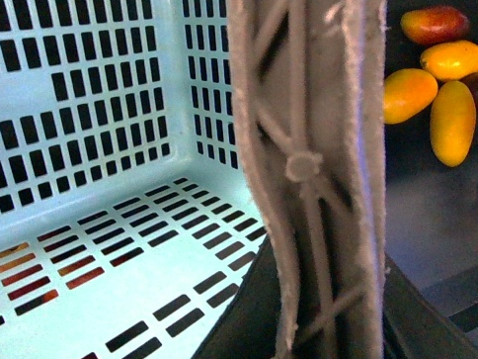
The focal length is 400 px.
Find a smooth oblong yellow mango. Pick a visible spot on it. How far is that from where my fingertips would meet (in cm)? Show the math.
Where the fingertips would meet: at (310, 206), depth ~ 10.2 cm
Smooth oblong yellow mango: at (410, 88), depth ~ 51.6 cm
Forward = object depth - fingertip depth = 51.6 - 10.2 = 41.4 cm
Right of the fingertips ~ 17.3 cm
Down from the fingertips ~ -7.8 cm
Total distance = sqrt(forward**2 + right**2 + down**2) = sqrt(41.4**2 + 17.3**2 + (-7.8)**2) = 45.5 cm
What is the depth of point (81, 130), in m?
0.31
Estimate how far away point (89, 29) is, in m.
0.29
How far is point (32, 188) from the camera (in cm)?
29.7
